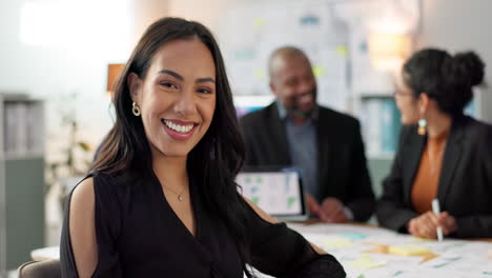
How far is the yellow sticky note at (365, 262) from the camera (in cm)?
229.1
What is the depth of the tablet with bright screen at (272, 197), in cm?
294.9
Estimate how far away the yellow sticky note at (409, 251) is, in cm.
247.9
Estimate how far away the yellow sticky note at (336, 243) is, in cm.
264.5
